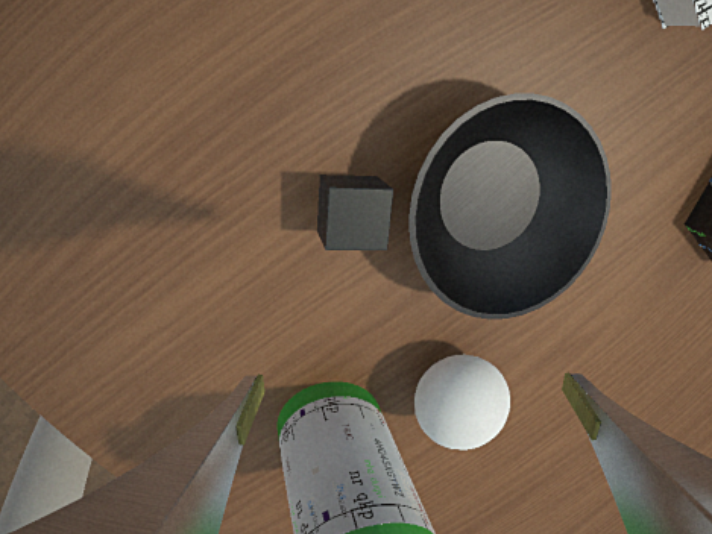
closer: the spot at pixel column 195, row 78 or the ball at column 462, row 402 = spot at pixel column 195, row 78
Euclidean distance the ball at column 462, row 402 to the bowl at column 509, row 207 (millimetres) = 110
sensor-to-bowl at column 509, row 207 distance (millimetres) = 261
